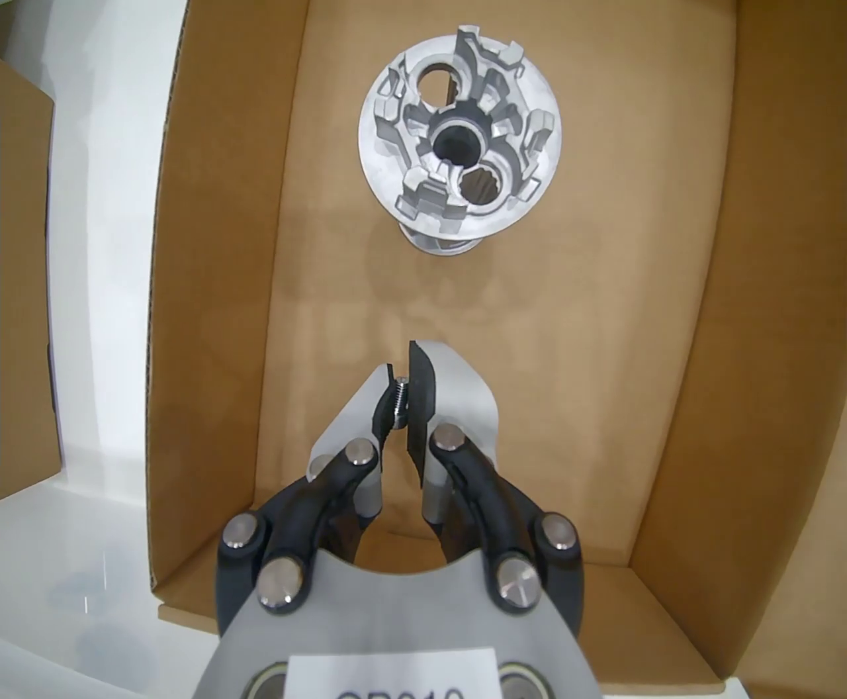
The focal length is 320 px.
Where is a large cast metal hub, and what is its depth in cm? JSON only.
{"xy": [460, 174], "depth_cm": 9.3}
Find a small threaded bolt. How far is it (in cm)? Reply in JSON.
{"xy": [398, 396], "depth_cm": 11.8}
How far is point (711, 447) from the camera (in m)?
0.135
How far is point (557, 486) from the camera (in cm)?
16.9
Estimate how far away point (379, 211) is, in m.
0.154
